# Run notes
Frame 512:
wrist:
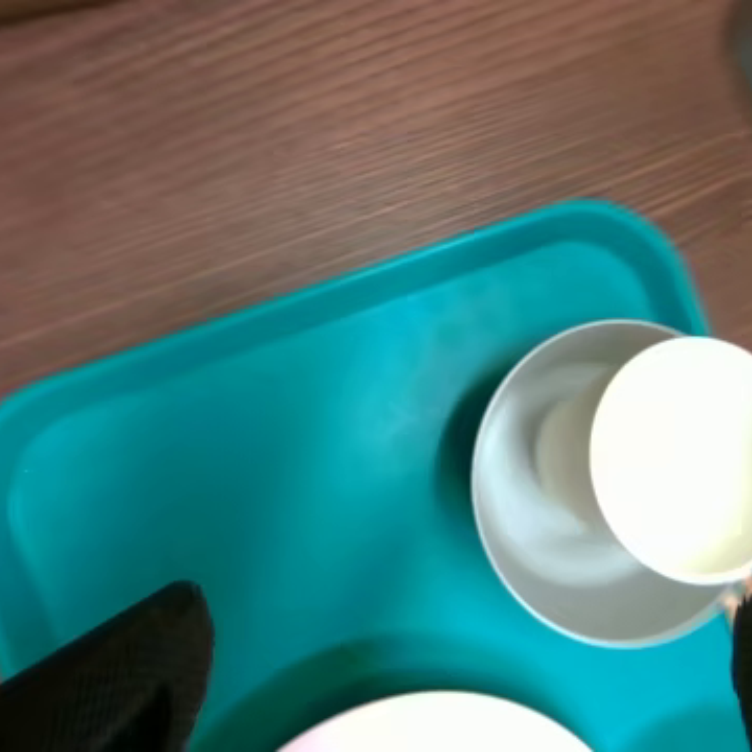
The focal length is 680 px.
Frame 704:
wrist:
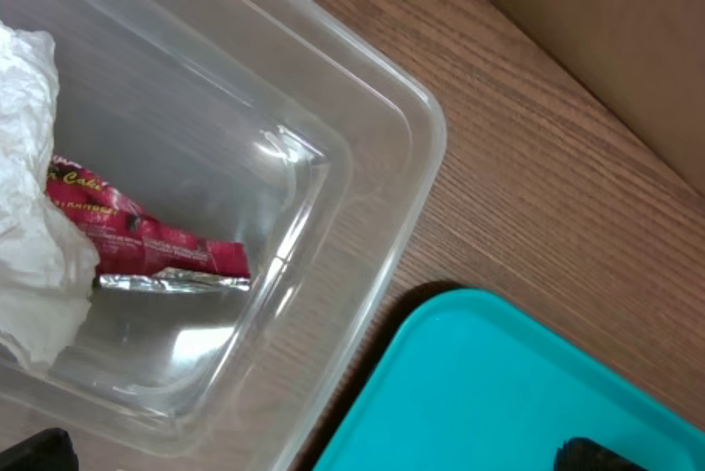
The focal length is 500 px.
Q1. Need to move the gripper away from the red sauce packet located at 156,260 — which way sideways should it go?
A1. right

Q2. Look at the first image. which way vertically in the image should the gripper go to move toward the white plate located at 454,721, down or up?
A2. down

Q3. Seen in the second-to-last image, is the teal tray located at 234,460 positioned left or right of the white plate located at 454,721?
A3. left

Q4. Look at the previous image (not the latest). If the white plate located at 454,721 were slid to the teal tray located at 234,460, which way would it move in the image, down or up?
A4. up

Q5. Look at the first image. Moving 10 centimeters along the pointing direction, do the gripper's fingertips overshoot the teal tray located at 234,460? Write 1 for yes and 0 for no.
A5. 0

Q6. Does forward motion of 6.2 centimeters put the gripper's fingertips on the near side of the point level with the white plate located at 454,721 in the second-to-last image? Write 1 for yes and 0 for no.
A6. 1

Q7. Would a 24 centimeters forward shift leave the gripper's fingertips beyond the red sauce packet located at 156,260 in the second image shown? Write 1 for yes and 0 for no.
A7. 1

